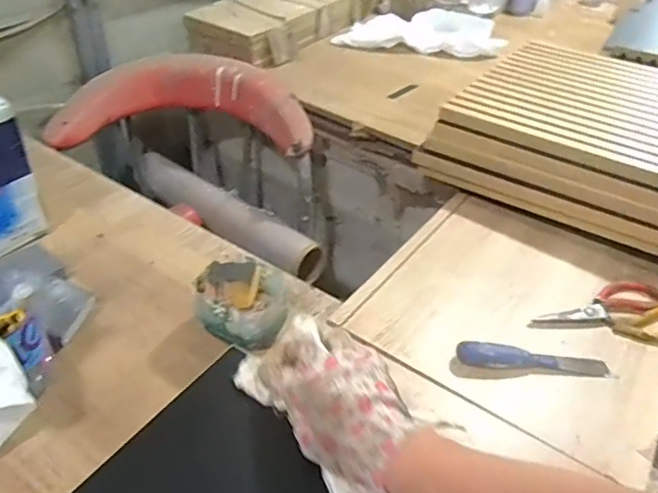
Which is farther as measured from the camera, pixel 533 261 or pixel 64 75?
pixel 64 75

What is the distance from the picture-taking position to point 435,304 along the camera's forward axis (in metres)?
0.724

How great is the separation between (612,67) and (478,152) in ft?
1.391

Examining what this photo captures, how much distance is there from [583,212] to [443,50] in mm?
640

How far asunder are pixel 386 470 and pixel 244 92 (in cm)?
89.2

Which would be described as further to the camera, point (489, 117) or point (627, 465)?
point (489, 117)

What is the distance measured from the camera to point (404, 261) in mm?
778

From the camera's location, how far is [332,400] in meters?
0.399

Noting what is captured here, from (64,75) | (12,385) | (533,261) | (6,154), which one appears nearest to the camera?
(12,385)

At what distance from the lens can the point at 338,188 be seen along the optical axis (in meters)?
1.164

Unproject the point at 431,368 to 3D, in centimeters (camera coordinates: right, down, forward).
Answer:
(11.6, 13.8, 63.7)

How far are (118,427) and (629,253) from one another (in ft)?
2.357

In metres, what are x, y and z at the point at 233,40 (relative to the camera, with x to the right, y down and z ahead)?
(-0.201, -0.431, 1.179)

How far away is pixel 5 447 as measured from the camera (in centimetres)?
51.5

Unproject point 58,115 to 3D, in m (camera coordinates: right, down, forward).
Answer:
(-0.477, -0.231, 0.993)

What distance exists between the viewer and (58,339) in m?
0.599

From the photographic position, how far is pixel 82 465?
0.514 metres

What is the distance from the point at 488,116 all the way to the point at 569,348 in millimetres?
401

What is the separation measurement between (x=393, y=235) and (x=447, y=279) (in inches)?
14.99

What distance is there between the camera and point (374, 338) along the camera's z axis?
0.660m

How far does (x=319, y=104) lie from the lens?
1109 mm

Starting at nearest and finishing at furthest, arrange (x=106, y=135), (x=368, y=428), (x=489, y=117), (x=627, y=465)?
(x=368, y=428) → (x=627, y=465) → (x=489, y=117) → (x=106, y=135)

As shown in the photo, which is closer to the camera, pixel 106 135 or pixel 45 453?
pixel 45 453
